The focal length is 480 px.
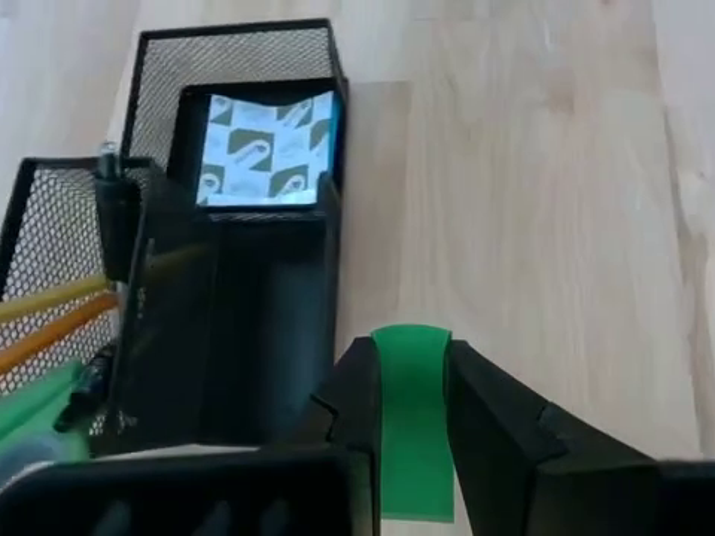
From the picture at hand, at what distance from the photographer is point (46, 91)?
320 millimetres

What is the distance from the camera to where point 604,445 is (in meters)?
0.061

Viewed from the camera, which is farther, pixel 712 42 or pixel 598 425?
pixel 712 42

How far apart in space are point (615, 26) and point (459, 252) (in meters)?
0.167

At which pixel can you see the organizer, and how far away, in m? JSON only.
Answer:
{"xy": [243, 283], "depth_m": 0.250}

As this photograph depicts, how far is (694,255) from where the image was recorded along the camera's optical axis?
23.1 cm

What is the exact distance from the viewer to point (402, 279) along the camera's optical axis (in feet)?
0.816

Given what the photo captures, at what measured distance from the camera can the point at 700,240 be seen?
0.232 meters

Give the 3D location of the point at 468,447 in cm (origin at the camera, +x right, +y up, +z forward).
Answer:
(2.0, -3.2, 8.4)

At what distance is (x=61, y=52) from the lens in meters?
0.328

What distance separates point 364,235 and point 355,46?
0.125 m

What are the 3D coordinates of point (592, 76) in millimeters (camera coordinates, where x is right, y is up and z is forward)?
(133, 108, 268)

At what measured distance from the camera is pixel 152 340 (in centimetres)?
17.5

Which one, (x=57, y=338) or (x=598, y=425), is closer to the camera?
(x=57, y=338)

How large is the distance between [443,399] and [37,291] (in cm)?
15.8

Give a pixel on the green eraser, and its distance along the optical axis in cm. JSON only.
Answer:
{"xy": [413, 410], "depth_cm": 10.2}

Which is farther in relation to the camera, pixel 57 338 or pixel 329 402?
pixel 57 338

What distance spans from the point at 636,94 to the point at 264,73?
0.208 meters

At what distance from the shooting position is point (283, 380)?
0.777 ft
